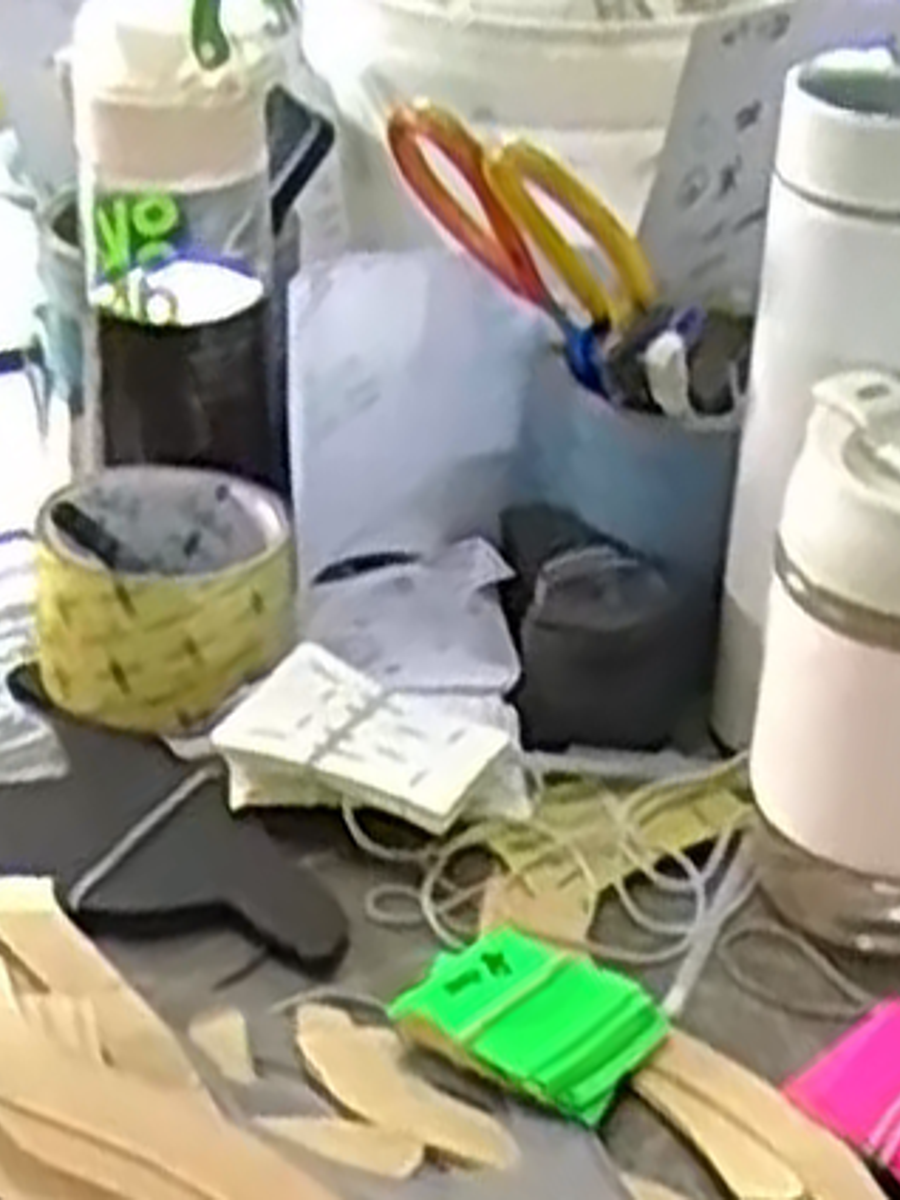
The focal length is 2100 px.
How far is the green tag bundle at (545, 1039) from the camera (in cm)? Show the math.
Endpoints: (431, 963), (640, 1068)
Real size ≈ 6.5 cm
Apparent size = √((640 - 431)² + (1068 - 963)²) = 234 px
Distance = focal length × real size / apparent size = 2100 × 6.5 / 234 = 58.3 cm
